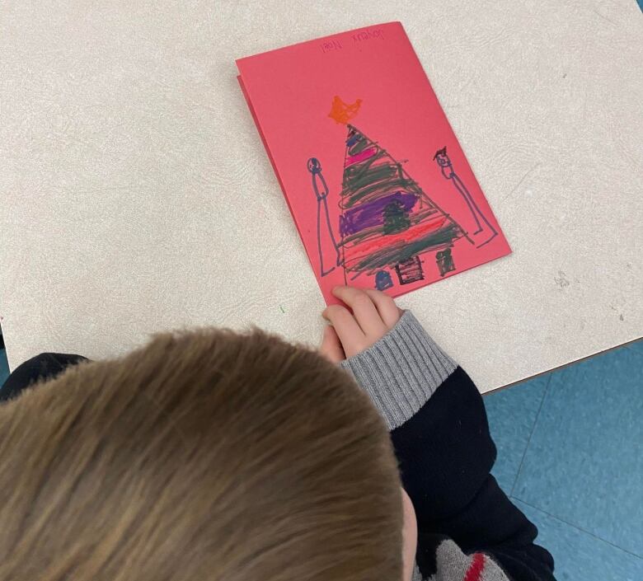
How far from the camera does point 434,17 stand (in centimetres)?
58

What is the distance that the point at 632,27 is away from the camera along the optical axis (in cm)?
60

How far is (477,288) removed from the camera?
52 cm

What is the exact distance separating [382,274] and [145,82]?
32cm

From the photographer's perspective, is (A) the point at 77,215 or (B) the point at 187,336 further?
(A) the point at 77,215

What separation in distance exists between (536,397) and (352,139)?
722 mm

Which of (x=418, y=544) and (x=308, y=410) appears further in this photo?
(x=418, y=544)

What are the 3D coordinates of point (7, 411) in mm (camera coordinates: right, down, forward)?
(-164, 63, 265)

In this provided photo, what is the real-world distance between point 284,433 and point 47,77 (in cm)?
48

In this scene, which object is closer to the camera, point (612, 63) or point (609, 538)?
point (612, 63)

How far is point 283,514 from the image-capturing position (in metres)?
0.23

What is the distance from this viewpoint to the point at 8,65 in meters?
0.53

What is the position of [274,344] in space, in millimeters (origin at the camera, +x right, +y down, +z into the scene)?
(-27, 31, 294)

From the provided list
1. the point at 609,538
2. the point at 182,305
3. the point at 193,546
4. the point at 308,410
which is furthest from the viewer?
the point at 609,538

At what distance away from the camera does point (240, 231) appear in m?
0.51

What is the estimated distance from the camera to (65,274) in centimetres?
48

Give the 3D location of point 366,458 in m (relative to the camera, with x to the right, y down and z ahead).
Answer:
(0.02, 0.09, 0.27)

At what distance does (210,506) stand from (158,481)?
26mm

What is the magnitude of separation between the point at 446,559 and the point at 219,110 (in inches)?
19.3

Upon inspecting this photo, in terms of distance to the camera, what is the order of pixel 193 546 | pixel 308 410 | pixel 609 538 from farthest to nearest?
pixel 609 538 > pixel 308 410 > pixel 193 546

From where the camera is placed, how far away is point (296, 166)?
516 mm

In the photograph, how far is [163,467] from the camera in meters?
0.23

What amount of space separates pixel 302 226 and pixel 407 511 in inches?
10.8
